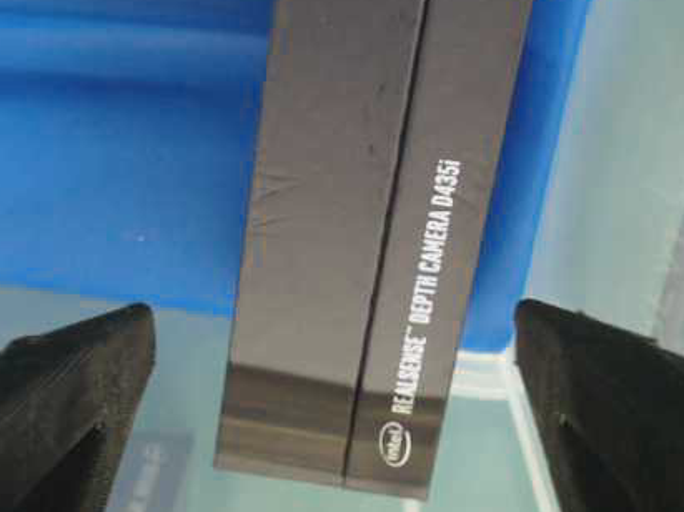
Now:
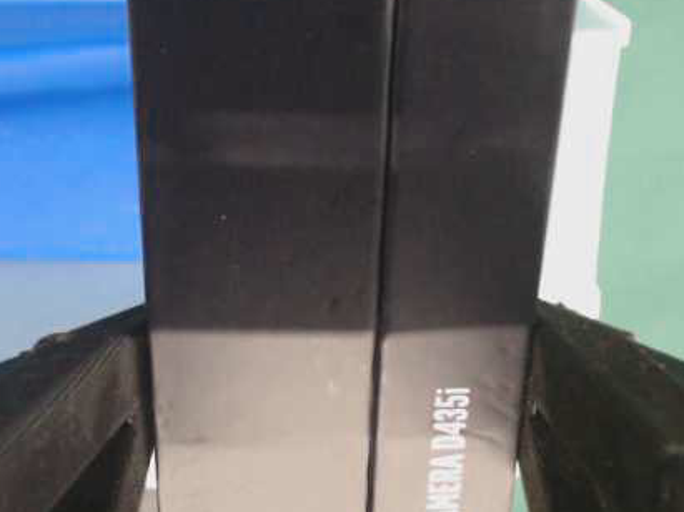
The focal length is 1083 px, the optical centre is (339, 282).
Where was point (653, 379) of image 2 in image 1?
on the gripper
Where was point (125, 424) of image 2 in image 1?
on the gripper
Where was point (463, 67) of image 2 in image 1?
out of view
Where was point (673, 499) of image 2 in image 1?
on the gripper
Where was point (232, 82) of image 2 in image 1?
out of view
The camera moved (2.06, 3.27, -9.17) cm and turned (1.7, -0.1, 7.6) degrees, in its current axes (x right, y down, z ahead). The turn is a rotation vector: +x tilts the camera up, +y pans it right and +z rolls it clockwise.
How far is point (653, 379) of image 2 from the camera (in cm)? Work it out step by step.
In image 1: it moves with the camera, so can't triangulate
Estimated depth: about 11.2 cm
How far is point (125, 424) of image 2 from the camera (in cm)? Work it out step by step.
In image 1: it moves with the camera, so can't triangulate
Estimated depth: about 13.6 cm
